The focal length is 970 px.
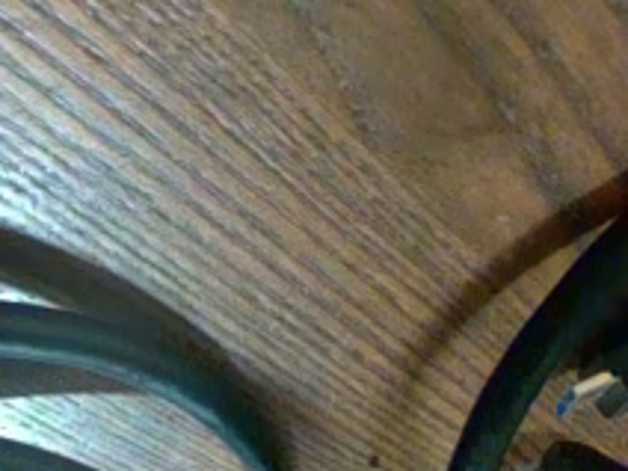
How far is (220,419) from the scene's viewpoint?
123 mm

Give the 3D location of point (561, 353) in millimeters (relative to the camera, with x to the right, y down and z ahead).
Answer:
(30, 15, 135)

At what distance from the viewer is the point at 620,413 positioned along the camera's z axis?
0.153 m

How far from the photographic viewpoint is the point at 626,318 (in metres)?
0.150

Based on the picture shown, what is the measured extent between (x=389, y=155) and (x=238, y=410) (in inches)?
1.52

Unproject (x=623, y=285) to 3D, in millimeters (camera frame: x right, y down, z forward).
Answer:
(37, 6, 134)

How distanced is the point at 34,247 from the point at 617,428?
0.106m

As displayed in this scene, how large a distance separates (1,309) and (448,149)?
0.174 feet

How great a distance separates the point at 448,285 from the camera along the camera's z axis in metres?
0.130

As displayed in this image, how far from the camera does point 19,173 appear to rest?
0.092 metres

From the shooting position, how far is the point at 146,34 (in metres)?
0.089

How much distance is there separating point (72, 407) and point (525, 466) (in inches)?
3.11

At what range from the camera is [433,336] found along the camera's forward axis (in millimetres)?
135

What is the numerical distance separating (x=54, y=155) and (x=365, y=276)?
45 millimetres

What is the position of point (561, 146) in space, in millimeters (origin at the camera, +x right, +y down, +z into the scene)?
(28, -11, 122)

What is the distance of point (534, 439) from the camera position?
0.527ft

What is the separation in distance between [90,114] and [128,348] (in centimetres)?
3.0

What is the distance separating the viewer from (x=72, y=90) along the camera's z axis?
3.50 inches
